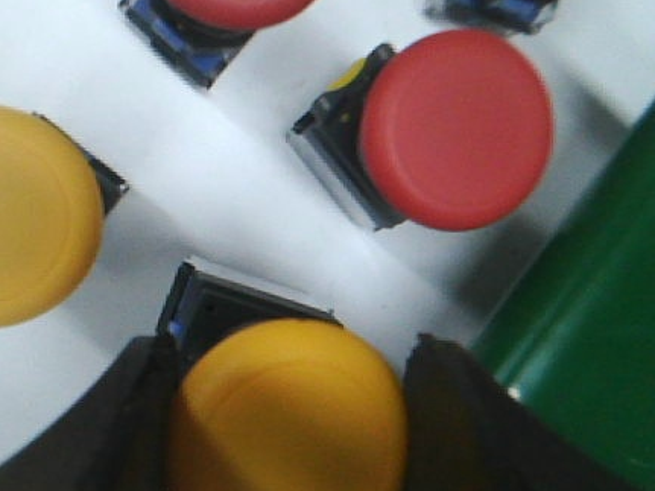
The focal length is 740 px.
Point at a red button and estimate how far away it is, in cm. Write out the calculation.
Location: (458, 122)
Endpoints: (387, 199), (526, 60)
Apparent size = √((526 − 387)² + (199 − 60)²) = 197 px
Real size ≈ 3.8 cm
Distance = focal length × real size ÷ apparent size = 740 × 3.8 ÷ 197 = 14.3 cm
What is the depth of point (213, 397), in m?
0.113
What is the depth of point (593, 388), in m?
0.161
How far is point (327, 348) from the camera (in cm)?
11.6
